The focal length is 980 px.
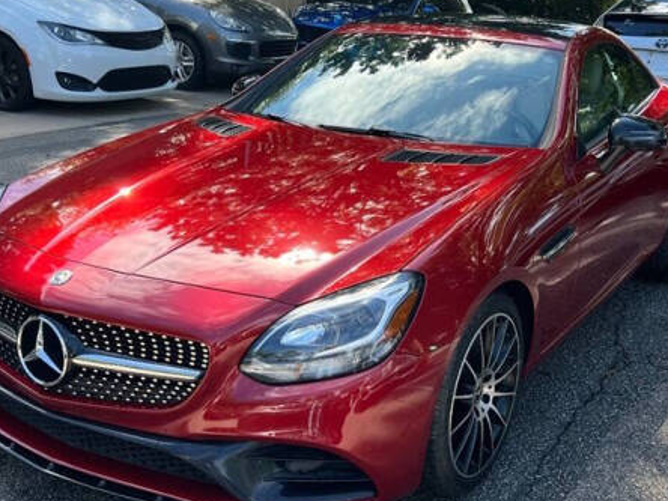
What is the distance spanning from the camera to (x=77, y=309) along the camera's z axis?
2848 millimetres

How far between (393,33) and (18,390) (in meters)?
2.59

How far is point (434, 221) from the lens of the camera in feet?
10.4

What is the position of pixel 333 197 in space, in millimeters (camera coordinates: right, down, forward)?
(-1, -181, 3416)

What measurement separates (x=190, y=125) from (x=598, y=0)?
24315mm

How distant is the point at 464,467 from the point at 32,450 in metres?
1.37

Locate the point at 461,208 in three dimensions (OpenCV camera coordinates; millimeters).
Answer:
(425, -140, 3284)

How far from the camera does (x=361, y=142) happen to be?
13.1 feet

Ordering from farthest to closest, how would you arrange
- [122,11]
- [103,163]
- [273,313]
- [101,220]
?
[122,11], [103,163], [101,220], [273,313]

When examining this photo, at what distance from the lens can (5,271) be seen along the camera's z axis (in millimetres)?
3087

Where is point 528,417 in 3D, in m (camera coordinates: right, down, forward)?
(0.79, 0.68, 3.93)

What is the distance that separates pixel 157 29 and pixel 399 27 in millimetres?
6160

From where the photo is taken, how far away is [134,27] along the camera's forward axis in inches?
398

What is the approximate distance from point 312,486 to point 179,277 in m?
0.72

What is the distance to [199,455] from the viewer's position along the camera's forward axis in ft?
8.86

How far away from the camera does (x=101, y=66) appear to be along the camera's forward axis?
974 centimetres

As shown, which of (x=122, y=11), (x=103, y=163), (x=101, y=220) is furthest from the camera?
(x=122, y=11)

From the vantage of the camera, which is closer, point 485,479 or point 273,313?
point 273,313

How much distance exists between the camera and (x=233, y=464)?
2.70m

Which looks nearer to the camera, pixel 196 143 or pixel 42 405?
pixel 42 405

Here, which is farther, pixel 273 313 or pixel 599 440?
pixel 599 440

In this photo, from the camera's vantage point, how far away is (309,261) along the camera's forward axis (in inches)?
117

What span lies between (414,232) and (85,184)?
1292 mm
